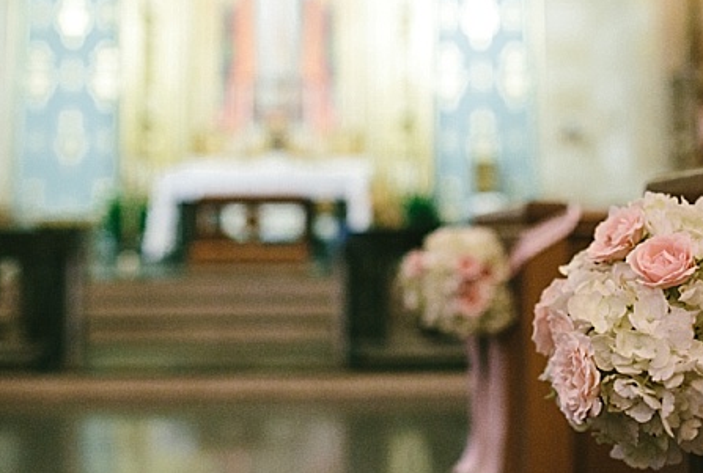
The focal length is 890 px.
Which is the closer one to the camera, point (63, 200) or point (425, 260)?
point (425, 260)

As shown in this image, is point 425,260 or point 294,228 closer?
point 425,260

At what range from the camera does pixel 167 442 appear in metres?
4.25

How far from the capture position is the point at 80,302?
6.12 metres

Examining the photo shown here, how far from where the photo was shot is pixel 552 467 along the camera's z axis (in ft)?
7.30

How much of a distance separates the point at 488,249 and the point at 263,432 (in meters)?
2.21

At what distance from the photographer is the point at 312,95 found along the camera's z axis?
1040 centimetres

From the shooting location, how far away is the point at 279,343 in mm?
6729

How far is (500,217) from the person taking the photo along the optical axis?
2.87m

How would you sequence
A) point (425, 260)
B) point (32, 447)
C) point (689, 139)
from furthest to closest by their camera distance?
point (689, 139)
point (32, 447)
point (425, 260)

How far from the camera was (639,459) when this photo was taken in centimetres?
132

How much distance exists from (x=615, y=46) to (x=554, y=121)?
1101mm

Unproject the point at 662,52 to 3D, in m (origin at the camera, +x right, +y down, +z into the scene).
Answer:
(3.28, -1.94, 9.32)

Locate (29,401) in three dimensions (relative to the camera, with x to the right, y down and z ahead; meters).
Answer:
(-1.87, 0.95, 5.28)

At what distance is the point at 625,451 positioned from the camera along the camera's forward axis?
4.36ft

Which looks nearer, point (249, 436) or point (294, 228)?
point (249, 436)

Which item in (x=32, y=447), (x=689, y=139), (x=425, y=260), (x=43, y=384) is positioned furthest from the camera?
(x=689, y=139)

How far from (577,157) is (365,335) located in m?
5.35

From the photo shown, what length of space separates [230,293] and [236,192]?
1.80 m

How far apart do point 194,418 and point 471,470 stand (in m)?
2.29

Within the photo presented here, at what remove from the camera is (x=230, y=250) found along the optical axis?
345 inches

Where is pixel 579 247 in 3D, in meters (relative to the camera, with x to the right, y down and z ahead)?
(0.56, 0.03, 2.22)

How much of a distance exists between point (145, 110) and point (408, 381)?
6.06 metres
